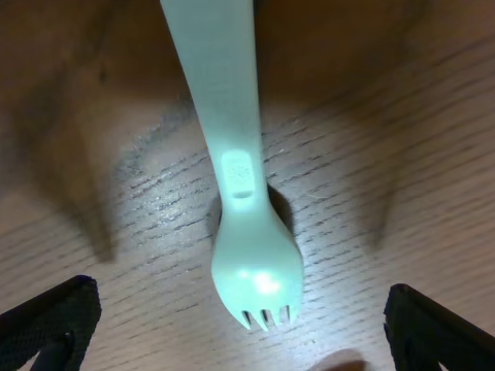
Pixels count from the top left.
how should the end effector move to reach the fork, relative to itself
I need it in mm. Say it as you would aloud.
five millimetres right; fourteen millimetres up; four millimetres forward
